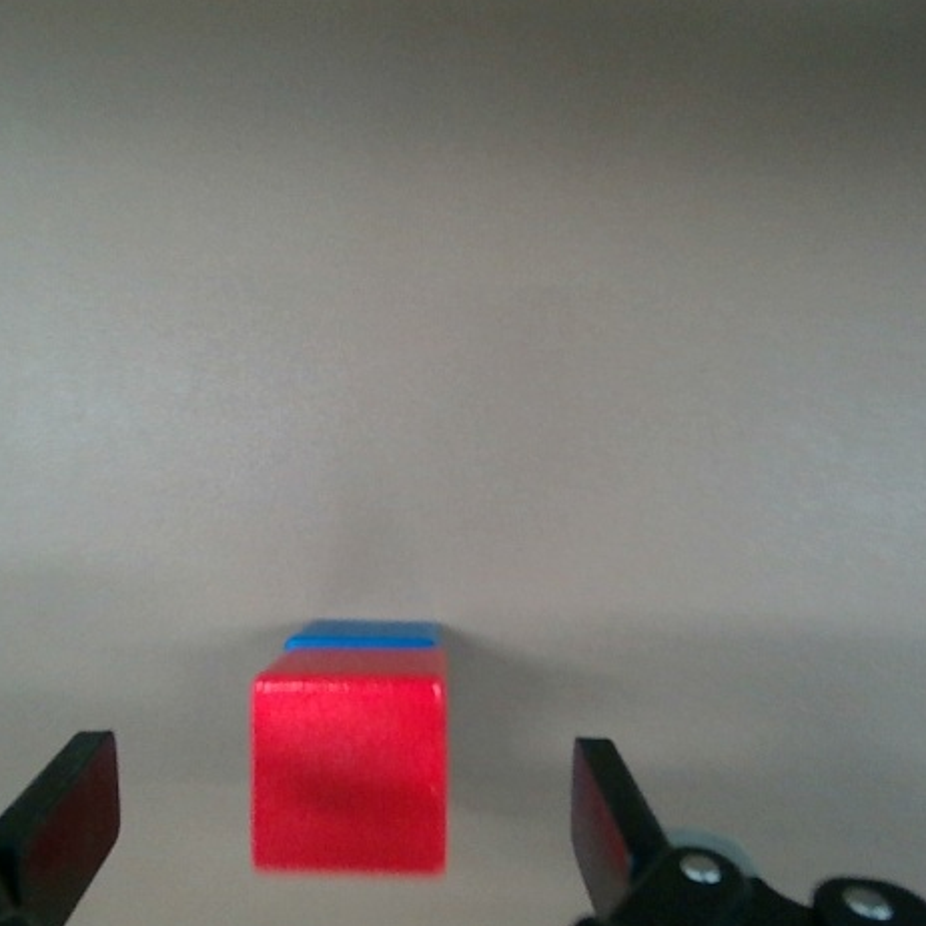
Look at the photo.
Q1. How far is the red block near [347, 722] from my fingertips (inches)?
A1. 1.2

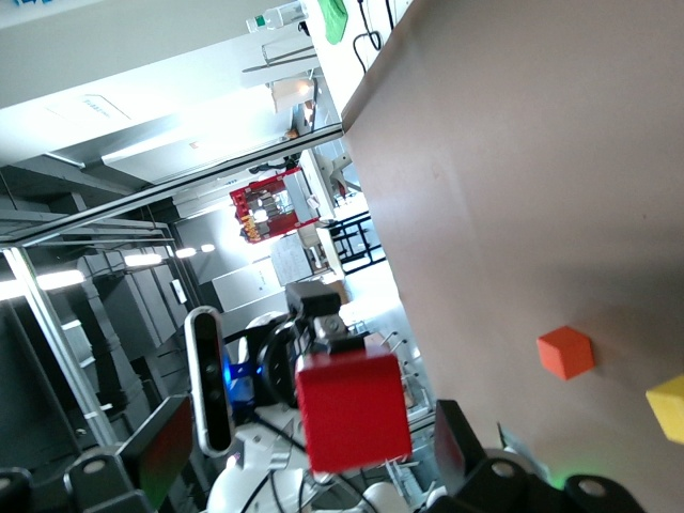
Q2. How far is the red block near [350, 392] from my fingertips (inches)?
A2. 2.6

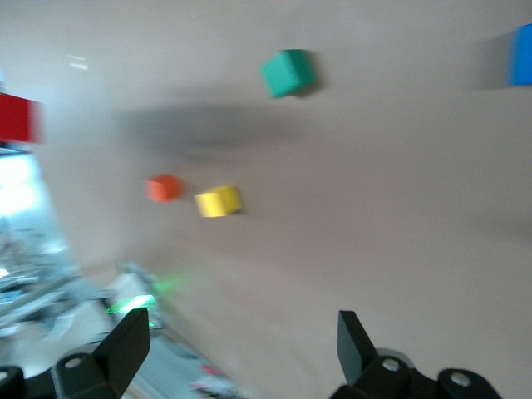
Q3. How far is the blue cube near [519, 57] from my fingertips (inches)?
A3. 12.7

